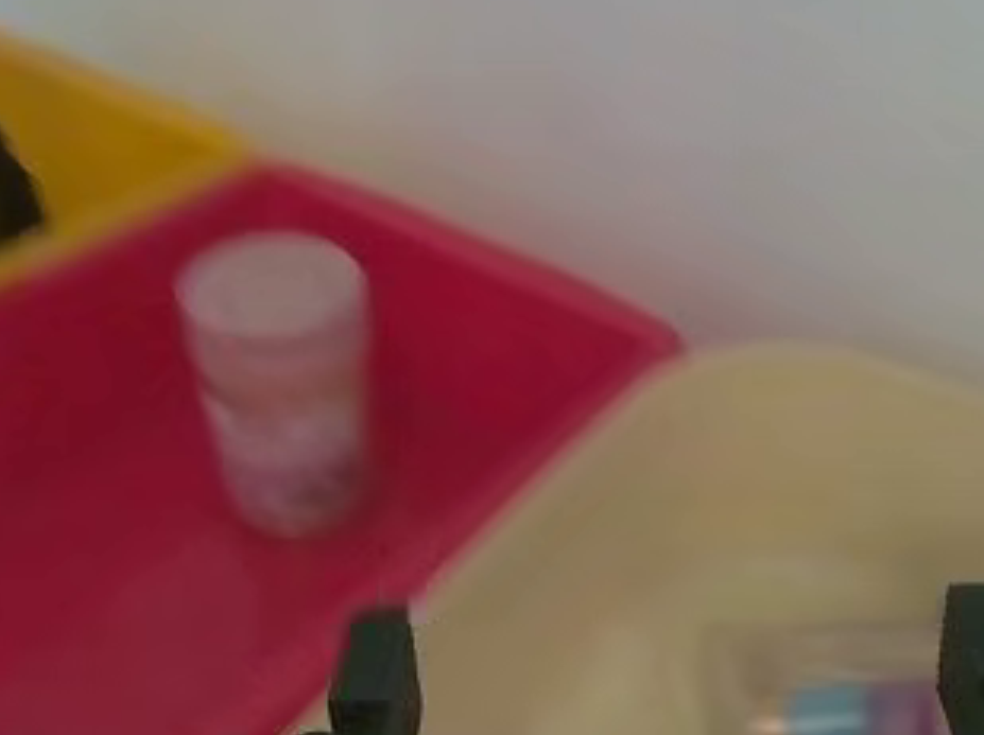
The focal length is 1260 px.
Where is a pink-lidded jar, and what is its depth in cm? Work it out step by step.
Pixel: (272, 303)
Endpoints: (258, 234), (327, 521)
Apparent size = sqrt((327 - 258)^2 + (521 - 234)^2) = 295 px
Actual size ≈ 8.7 cm
Depth = focal length * actual size / apparent size = 1260 * 8.7 / 295 = 37.2 cm
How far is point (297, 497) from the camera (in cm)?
36.6
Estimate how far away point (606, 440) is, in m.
0.320
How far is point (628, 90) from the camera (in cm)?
40.2
